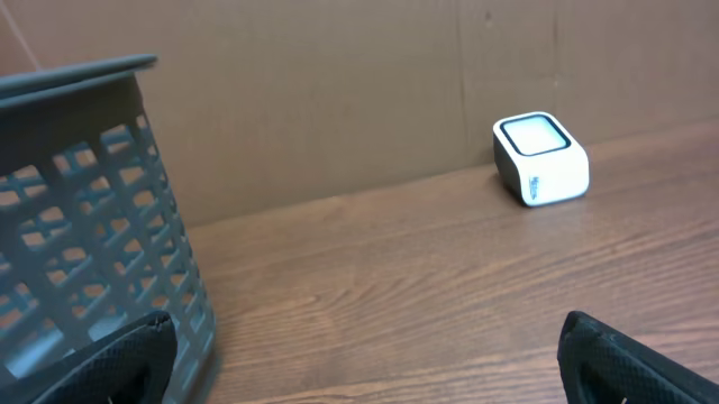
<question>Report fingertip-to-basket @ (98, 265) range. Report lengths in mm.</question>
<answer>about 188 millimeters</answer>
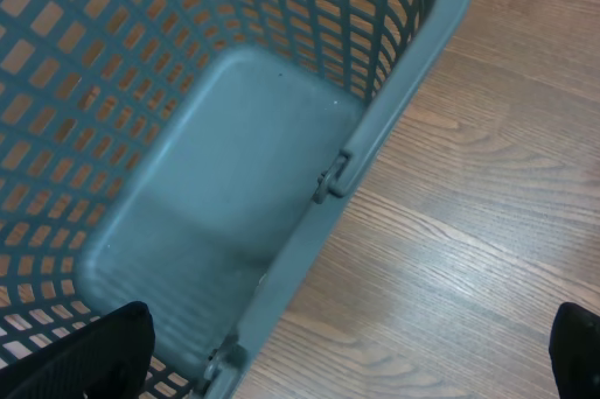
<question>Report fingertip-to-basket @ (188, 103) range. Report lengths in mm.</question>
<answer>about 441 millimeters</answer>
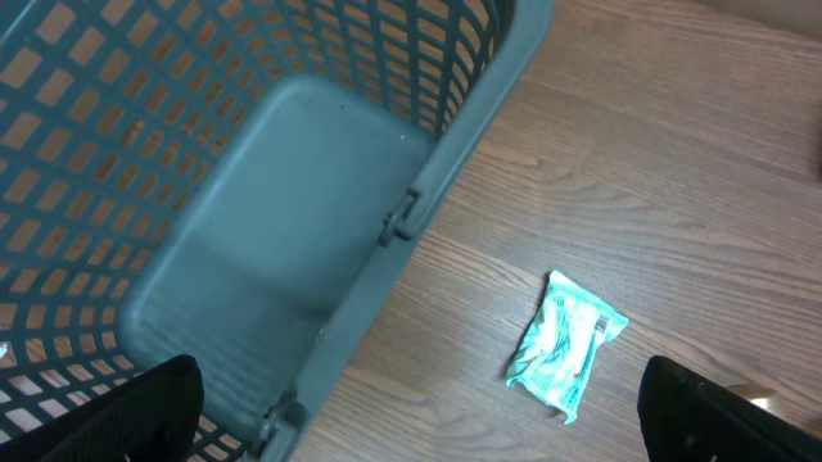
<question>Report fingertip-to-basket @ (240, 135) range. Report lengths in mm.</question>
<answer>about 442 millimeters</answer>
